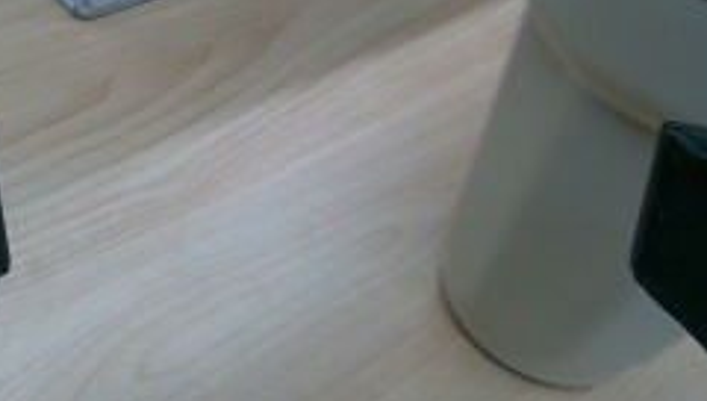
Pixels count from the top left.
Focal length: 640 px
Which one is deeper in the image, the lidded cup at pixel <564, 190> or the spot at <511, 361>? Don't guess: give "n/a" if it isn't shown.
Answer: the spot at <511, 361>
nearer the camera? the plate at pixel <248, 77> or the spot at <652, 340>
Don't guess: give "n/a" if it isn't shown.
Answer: n/a
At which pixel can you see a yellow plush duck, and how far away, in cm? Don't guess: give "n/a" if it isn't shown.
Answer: n/a
